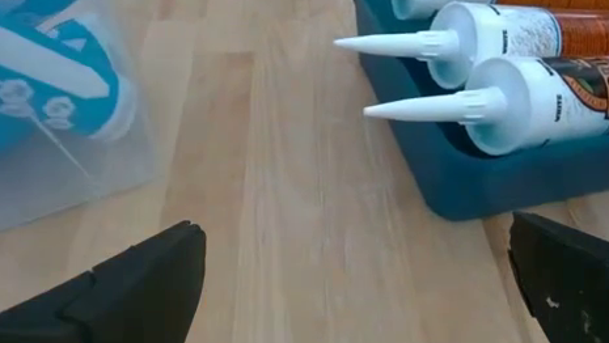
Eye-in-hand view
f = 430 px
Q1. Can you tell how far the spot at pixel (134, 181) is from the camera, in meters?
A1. I'd estimate 0.264 meters.

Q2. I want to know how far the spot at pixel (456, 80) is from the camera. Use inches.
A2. Close to 9.3 inches.

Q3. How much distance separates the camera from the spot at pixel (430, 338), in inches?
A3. I'd estimate 8.3 inches.

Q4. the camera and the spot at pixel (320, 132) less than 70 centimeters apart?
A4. yep

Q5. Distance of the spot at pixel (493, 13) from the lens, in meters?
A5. Somewhere near 0.225 meters.

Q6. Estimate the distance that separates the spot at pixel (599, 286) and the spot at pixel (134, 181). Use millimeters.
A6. About 247 millimeters.

